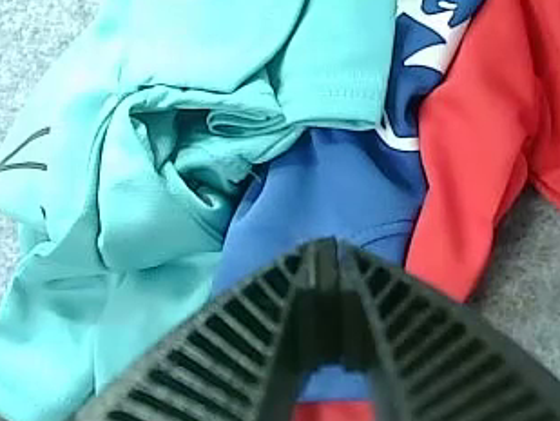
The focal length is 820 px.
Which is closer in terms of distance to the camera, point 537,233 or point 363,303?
point 363,303

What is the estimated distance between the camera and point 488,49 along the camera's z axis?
28.6 cm

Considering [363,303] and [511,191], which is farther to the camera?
[511,191]

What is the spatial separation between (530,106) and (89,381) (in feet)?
0.649

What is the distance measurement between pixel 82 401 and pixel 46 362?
0.87 inches

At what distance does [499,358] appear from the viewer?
101mm

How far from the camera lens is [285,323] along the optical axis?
11.3 centimetres

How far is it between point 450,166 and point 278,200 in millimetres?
61

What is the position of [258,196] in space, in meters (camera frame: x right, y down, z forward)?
(-0.008, -0.005, 0.295)

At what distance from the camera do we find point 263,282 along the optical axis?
0.123m

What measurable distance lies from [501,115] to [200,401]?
20.2 cm

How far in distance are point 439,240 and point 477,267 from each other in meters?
0.016

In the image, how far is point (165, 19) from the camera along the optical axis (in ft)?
1.041

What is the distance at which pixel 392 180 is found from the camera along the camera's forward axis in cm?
28.2

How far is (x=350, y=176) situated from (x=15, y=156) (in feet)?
0.454

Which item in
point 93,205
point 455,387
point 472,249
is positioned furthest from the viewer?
point 93,205

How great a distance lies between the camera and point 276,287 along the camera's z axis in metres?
0.123

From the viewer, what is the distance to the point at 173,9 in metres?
0.319

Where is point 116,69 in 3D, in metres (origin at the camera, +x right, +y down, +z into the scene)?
(-0.060, -0.052, 0.310)

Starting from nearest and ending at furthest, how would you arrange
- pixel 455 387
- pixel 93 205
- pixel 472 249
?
pixel 455 387 → pixel 472 249 → pixel 93 205

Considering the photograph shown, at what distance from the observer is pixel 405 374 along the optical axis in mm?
101

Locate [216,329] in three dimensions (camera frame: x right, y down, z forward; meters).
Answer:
(-0.008, 0.015, 0.111)

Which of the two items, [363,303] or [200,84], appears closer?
[363,303]
